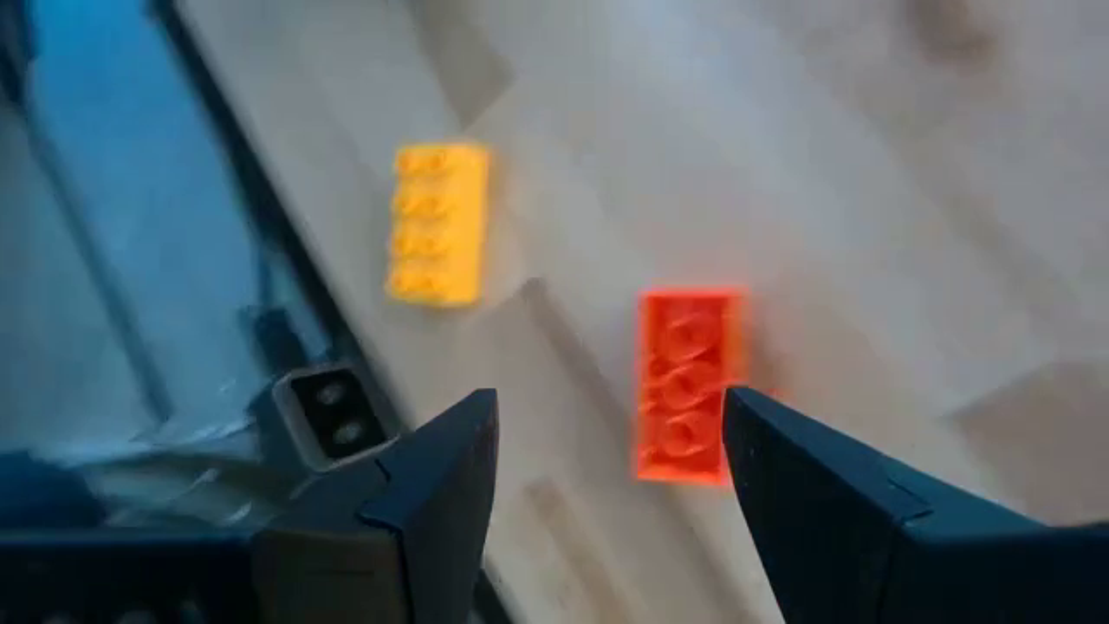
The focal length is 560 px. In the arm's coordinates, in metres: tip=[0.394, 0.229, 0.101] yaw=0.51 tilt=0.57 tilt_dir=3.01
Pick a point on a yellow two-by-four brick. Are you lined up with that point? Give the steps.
Yellow two-by-four brick: pixel (437, 241)
Going straight down, the gripper lands at: (714, 363)
Offset right in the image ~ -0.107 m
Offset up in the image ~ 0.043 m
Image right, in the arm's axes = (cos(yaw), sin(yaw)) = (cos(0.51), sin(0.51)) = (0.873, 0.488)
Image up, in the arm's axes = (-sin(yaw), cos(yaw)) = (-0.488, 0.873)
Move = offset right * image right + offset up * image up = -0.107 * (0.873, 0.488) + 0.043 * (-0.488, 0.873) = (-0.114, -0.015) m
Target = tip + move = (0.394, 0.229) + (-0.114, -0.015) = (0.280, 0.214) m
Distance to move = sqrt((-0.114)**2 + (-0.015)**2) = 0.115 m
Lined up (within 0.02 m)? 0.115 >= 0.02, so no
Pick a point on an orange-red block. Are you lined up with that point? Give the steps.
Orange-red block: pixel (690, 319)
Going straight down, the gripper lands at: (714, 363)
Offset right in the image ~ -0.007 m
Offset up in the image ~ 0.013 m
Image right, in the arm's axes = (cos(yaw), sin(yaw)) = (cos(0.51), sin(0.51)) = (0.873, 0.488)
Image up, in the arm's axes = (-sin(yaw), cos(yaw)) = (-0.488, 0.873)
Move = offset right * image right + offset up * image up = -0.007 * (0.873, 0.488) + 0.013 * (-0.488, 0.873) = (-0.012, 0.008) m
Target = tip + move = (0.394, 0.229) + (-0.012, 0.008) = (0.382, 0.237) m
Distance to move = sqrt((-0.012)**2 + 0.008**2) = 0.014 m
Lined up (within 0.02 m)? 0.014 < 0.02, so yes
